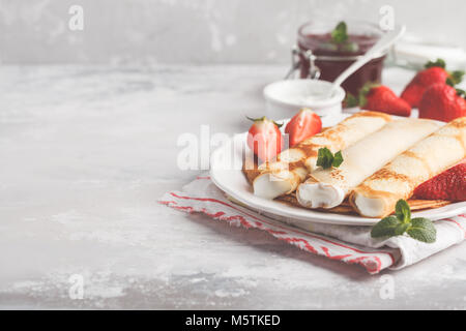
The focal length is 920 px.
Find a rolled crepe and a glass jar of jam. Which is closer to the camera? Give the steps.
Rolled crepe: at (361, 162), depth ≈ 73.0 cm
Glass jar of jam: at (339, 51), depth ≈ 94.5 cm
Depths: 73.0 < 94.5
Closer: rolled crepe
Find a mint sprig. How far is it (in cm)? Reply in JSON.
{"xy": [405, 224], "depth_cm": 66.9}
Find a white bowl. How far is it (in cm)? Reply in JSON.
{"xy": [301, 98], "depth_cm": 90.7}
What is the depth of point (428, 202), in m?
0.704
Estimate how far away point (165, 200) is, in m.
0.753
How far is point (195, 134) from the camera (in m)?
0.898
